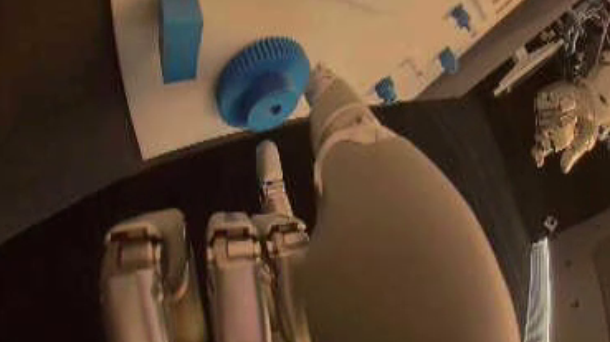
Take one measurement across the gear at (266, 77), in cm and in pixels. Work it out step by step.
Physical span ≈ 5.3 cm
Endpoints: (234, 126), (291, 39)
Span in the image = sqrt((291 - 234)^2 + (126 - 39)^2) = 104 px
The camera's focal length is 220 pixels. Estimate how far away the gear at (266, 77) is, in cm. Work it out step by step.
Distance from the camera = focal length * physical span / span in the image = 220 * 5.3 / 104 = 11.2 cm
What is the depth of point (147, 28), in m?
0.06
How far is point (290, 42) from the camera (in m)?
0.11
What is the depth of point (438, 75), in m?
0.32
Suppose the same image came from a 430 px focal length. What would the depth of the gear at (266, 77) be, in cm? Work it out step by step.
Distance from the camera = focal length * physical span / span in the image = 430 * 5.3 / 104 = 21.9 cm
